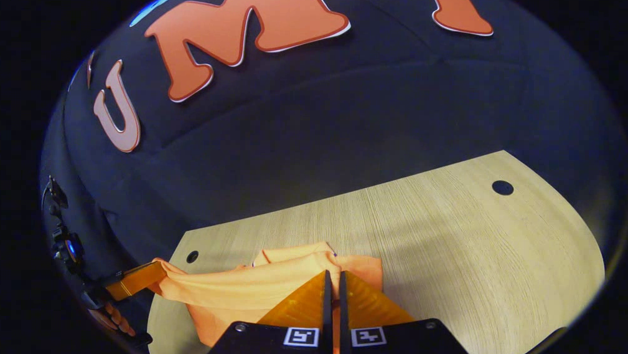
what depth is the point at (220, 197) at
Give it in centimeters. The point at (220, 197) sits about 47.6 cm away.
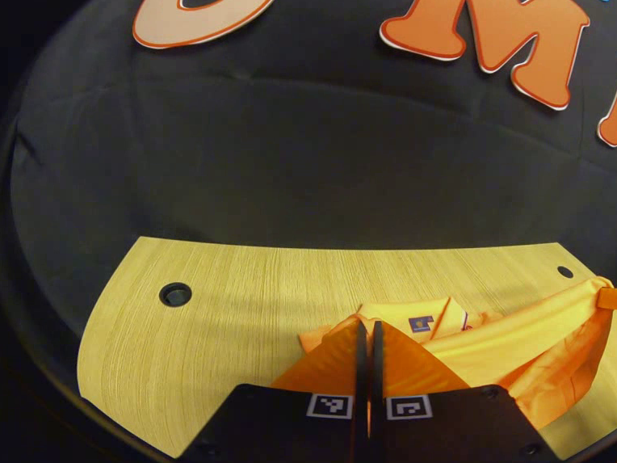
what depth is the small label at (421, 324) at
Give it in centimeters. The small label at (421, 324) sits about 32.7 cm away.
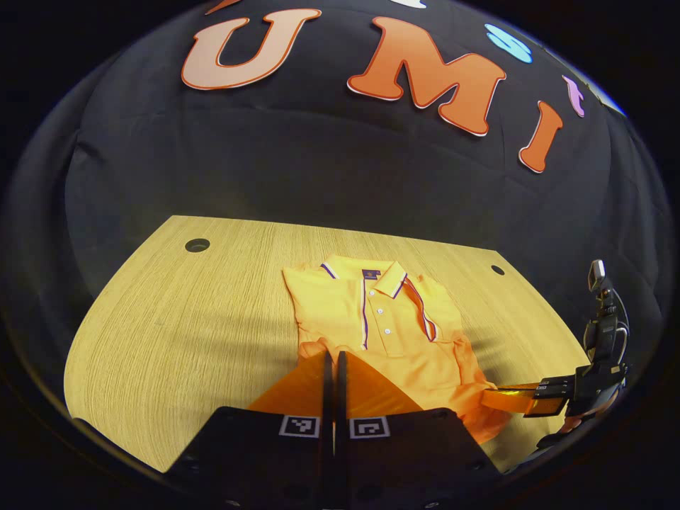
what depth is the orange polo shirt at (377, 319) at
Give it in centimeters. The orange polo shirt at (377, 319) sits about 34.9 cm away.
